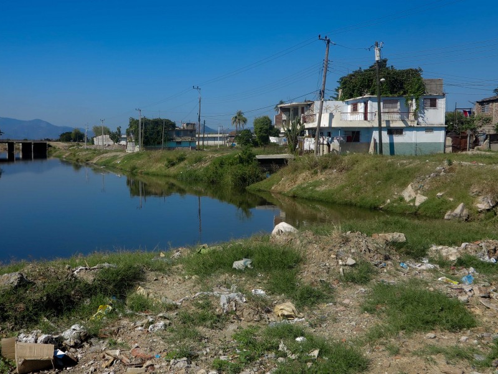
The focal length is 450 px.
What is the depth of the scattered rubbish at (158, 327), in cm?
719.1
